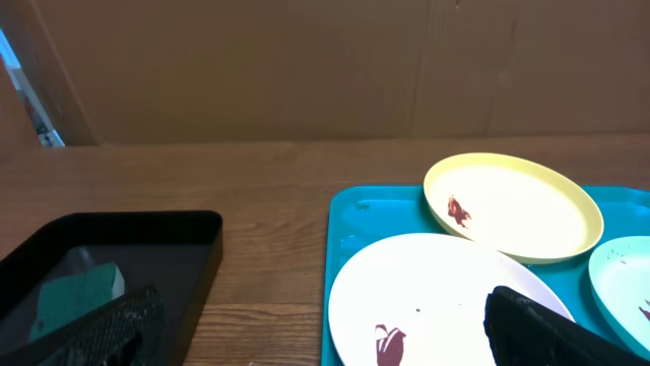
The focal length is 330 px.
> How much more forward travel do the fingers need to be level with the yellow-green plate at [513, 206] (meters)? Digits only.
0.281
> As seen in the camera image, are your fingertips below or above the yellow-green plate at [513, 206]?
below
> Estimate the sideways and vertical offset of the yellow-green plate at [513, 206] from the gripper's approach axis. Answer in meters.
0.231 right, 0.132 down
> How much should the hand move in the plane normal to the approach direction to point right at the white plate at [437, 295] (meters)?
0.100 right, 0.148 down
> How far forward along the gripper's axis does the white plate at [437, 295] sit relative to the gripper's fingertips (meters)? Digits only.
0.151
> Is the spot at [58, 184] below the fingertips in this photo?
no
